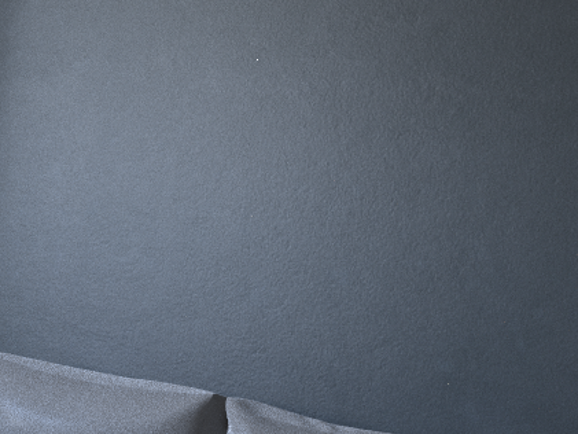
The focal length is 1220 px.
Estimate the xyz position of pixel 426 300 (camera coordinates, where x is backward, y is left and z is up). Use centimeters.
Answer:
(-348, -38, -23)

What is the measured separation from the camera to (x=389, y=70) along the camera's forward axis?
141 inches

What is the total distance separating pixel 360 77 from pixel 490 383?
3.12ft

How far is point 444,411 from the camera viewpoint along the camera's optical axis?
343 centimetres

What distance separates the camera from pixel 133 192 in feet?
12.7

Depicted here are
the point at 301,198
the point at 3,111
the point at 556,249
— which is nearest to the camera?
the point at 556,249

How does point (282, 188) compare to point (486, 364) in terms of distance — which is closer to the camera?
point (486, 364)

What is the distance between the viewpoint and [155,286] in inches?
150

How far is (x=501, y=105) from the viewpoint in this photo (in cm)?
345

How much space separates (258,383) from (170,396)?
13.3 inches

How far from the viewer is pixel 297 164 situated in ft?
12.1

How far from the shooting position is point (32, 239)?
402 cm

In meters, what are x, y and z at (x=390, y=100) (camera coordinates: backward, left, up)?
(-3.58, -0.29, 0.34)

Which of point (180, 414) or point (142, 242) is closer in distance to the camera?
point (180, 414)

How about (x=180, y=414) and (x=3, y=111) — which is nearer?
(x=180, y=414)

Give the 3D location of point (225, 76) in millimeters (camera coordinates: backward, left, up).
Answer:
(-3796, 197, 440)

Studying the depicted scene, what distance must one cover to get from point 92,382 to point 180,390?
0.94 ft

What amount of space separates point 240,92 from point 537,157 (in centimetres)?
92

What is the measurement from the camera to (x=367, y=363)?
139 inches

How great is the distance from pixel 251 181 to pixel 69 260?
2.27 feet

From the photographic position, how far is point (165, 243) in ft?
12.5

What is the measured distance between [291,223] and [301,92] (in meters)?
0.40

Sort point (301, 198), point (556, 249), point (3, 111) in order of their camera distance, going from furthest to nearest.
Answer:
point (3, 111) > point (301, 198) > point (556, 249)
